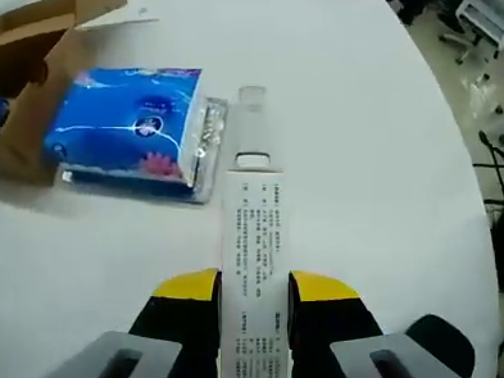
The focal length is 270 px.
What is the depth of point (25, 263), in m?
0.182
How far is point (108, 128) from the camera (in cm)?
18.5
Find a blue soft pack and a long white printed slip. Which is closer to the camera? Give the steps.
Blue soft pack: pixel (127, 122), depth ≈ 18.7 cm
Long white printed slip: pixel (255, 269), depth ≈ 9.7 cm
Comparison: 9.7 < 18.7
Closer to the camera: long white printed slip
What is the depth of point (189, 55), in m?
0.332
